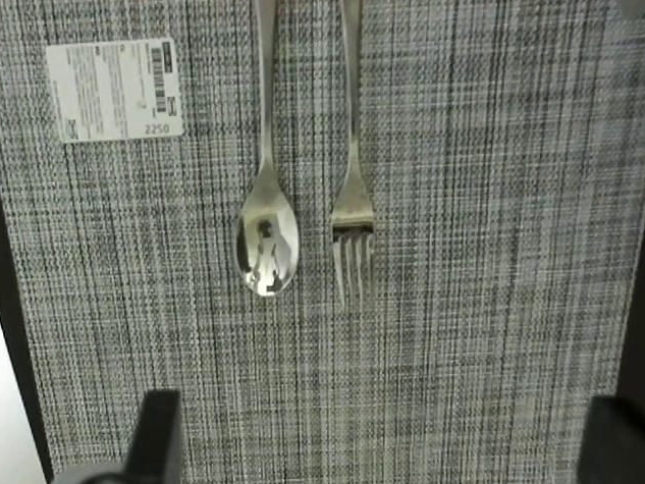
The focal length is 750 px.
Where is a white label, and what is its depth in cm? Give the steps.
Position in the image: (114, 79)
Endpoints: (51, 95), (179, 86)
Apparent size = sqrt((179 - 51)^2 + (95 - 86)^2) = 128 px
True size ≈ 6.2 cm
Depth = focal length * true size / apparent size = 750 * 6.2 / 128 = 36.3 cm
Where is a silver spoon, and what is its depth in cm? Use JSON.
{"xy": [268, 224], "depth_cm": 38.4}
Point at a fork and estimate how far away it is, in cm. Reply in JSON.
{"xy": [355, 209], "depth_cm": 37.9}
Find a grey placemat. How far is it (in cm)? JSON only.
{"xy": [386, 418], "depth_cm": 43.5}
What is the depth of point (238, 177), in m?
0.38
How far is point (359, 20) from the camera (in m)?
0.34
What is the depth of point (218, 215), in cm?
38.4
